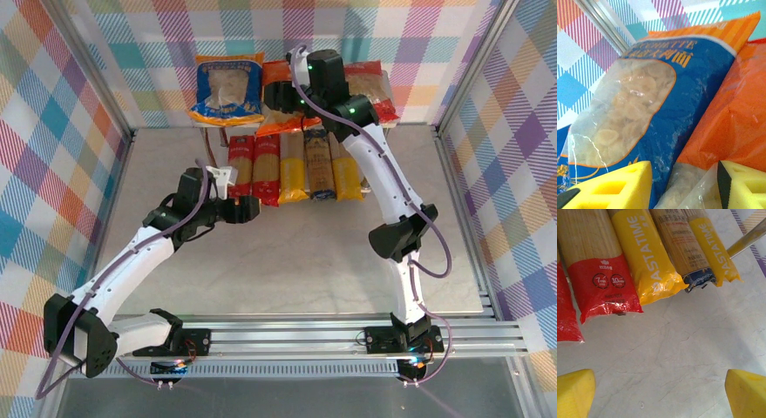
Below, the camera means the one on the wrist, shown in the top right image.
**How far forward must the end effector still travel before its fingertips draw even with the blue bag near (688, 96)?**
6.5 centimeters

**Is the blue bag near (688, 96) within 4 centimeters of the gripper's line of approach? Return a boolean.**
true

